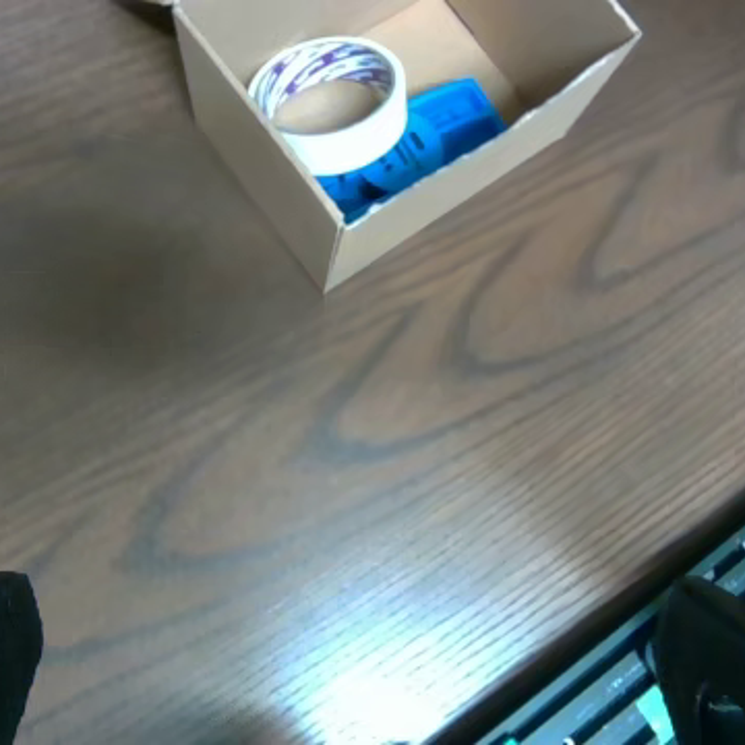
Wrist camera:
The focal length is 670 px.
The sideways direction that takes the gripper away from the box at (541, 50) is left.
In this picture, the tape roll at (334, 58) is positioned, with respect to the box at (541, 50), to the left.
